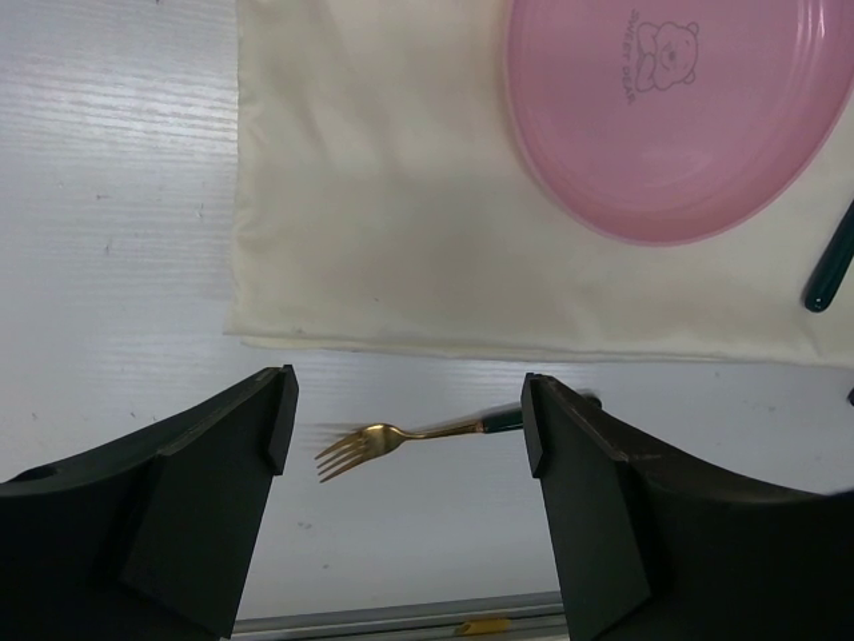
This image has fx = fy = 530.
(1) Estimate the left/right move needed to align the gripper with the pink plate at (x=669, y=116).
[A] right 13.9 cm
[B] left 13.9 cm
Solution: [A]
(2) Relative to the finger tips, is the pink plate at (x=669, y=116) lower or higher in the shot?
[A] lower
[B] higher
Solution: [B]
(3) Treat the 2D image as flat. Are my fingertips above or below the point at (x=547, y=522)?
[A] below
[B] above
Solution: [B]
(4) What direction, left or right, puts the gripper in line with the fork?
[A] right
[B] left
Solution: [B]
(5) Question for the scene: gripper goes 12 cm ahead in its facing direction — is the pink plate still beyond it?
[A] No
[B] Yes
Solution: [B]
